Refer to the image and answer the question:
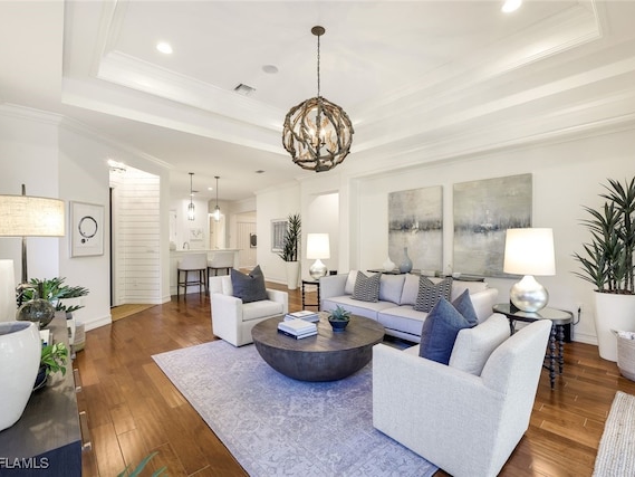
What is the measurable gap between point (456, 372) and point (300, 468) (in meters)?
1.04

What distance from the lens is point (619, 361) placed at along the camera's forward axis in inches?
111

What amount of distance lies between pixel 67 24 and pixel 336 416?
3778mm

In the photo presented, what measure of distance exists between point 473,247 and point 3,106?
6143mm

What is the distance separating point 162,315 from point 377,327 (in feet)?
12.9

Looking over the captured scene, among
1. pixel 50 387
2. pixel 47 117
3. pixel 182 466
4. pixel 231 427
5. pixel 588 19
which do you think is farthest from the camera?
pixel 47 117

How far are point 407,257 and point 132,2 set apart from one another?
14.9ft

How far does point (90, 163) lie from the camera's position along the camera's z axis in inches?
181

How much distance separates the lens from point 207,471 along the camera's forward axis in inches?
71.6

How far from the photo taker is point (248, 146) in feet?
16.8

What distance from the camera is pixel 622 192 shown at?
309 cm

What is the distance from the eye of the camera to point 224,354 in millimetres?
3510

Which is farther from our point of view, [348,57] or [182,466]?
[348,57]

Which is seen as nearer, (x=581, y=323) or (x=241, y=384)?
(x=241, y=384)

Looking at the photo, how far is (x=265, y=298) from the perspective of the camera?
432 centimetres

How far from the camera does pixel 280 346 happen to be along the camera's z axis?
104 inches

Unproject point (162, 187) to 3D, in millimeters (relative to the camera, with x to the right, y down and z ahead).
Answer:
(-3069, -1022, 6341)

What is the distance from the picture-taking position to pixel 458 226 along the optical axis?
4.73 m

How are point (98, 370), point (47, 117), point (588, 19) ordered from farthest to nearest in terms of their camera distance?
point (47, 117) > point (98, 370) > point (588, 19)

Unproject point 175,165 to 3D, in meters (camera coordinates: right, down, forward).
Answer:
(-2.89, -1.49, 6.53)

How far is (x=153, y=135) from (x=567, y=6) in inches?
195

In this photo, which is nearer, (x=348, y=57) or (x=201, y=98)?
(x=348, y=57)

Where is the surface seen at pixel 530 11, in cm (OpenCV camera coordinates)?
(184, -196, 263)
